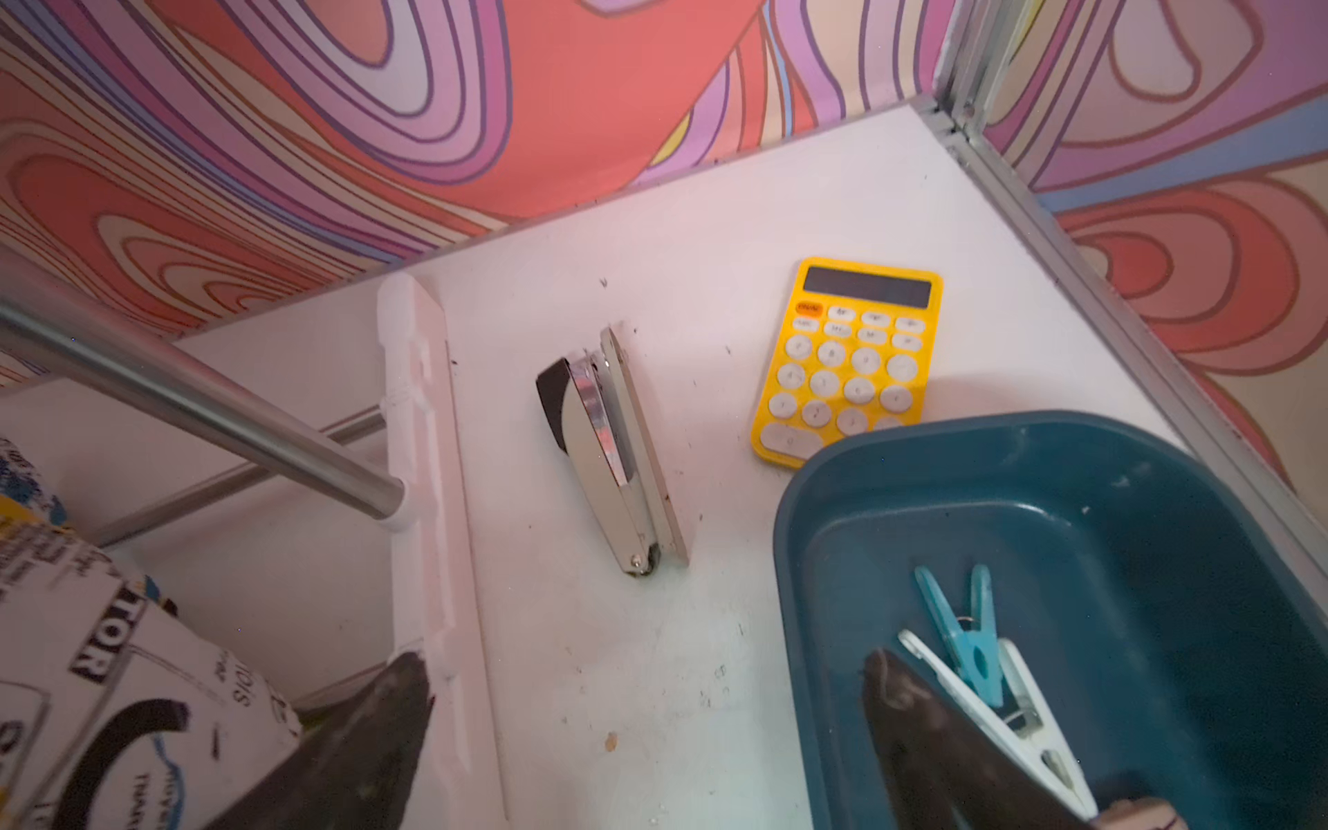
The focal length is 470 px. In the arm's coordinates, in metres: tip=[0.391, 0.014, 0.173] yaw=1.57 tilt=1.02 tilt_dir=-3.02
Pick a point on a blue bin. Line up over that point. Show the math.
Blue bin: at (1159, 618)
Going straight down, the gripper lands at: (707, 702)
Offset right in the image ≈ 0.194 m
Offset up in the image ≈ 0.028 m
Image right, in the arm's axes = (cos(yaw), sin(yaw)) = (cos(1.57), sin(1.57)) = (0.001, 1.000)
Image up, in the arm's axes = (-sin(yaw), cos(yaw)) = (-1.000, 0.001)
Move = offset right * image right + offset up * image up = 0.194 * (0.001, 1.000) + 0.028 * (-1.000, 0.001) = (-0.028, 0.194) m
New position = tip + move = (0.391, 0.014) + (-0.028, 0.194) = (0.363, 0.208) m
Length of the move = sqrt((-0.028)^2 + 0.194^2) = 0.196 m
Lined up to begin with (within 0.02 m)? 0.196 >= 0.02, so no
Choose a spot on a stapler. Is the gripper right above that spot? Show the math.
Stapler: at (588, 395)
Going straight down, the gripper lands at: (707, 702)
Offset right in the image ≈ -0.063 m
Offset up in the image ≈ 0.158 m
Image right, in the arm's axes = (cos(yaw), sin(yaw)) = (cos(1.57), sin(1.57)) = (0.001, 1.000)
Image up, in the arm's axes = (-sin(yaw), cos(yaw)) = (-1.000, 0.001)
Move = offset right * image right + offset up * image up = -0.063 * (0.001, 1.000) + 0.158 * (-1.000, 0.001) = (-0.158, -0.063) m
New position = tip + move = (0.391, 0.014) + (-0.158, -0.063) = (0.233, -0.049) m
Length of the move = sqrt((-0.158)^2 + (-0.063)^2) = 0.170 m
Lined up (within 0.02 m)? 0.170 >= 0.02, so no
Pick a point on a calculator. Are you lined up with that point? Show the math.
Calculator: at (846, 375)
Going straight down, the gripper lands at: (707, 702)
Offset right in the image ≈ 0.097 m
Offset up in the image ≈ 0.158 m
Image right, in the arm's axes = (cos(yaw), sin(yaw)) = (cos(1.57), sin(1.57)) = (0.001, 1.000)
Image up, in the arm's axes = (-sin(yaw), cos(yaw)) = (-1.000, 0.001)
Move = offset right * image right + offset up * image up = 0.097 * (0.001, 1.000) + 0.158 * (-1.000, 0.001) = (-0.158, 0.097) m
New position = tip + move = (0.391, 0.014) + (-0.158, 0.097) = (0.233, 0.111) m
Length of the move = sqrt((-0.158)^2 + 0.097^2) = 0.185 m
Lined up (within 0.02 m)? 0.185 >= 0.02, so no
